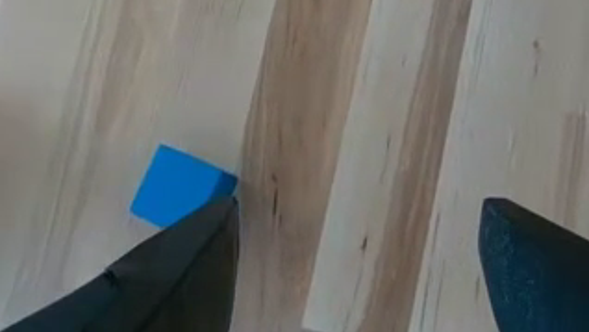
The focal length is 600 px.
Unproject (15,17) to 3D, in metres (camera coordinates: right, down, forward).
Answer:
(-0.137, -0.073, 0.294)

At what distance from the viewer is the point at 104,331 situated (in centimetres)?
6.2

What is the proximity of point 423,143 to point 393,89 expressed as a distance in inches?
1.08

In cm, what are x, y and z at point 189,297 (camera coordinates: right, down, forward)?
(-1.3, 1.6, 7.4)

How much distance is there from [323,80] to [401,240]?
79 mm

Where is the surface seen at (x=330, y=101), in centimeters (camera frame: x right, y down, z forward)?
(1.7, -2.9, 27.0)

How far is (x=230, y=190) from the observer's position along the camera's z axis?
0.261 meters

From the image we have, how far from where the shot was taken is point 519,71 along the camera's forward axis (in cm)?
25.9

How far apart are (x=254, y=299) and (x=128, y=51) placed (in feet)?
0.425

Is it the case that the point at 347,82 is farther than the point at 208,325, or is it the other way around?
the point at 347,82

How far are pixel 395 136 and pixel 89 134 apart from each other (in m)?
0.142

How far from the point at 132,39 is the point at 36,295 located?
12.5 cm

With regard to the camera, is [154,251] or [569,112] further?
[569,112]

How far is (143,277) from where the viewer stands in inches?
2.91

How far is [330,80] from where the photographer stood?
0.270 meters

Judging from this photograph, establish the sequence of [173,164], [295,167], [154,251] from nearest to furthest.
[154,251] < [173,164] < [295,167]

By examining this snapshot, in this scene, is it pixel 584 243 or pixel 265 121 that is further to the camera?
pixel 265 121

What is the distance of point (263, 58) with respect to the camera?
276mm

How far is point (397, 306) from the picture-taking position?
25.8 cm

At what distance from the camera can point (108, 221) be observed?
0.913 ft

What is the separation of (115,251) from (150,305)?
0.723 ft

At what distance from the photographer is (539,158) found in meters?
0.255

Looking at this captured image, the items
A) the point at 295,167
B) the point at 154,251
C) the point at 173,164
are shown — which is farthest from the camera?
the point at 295,167
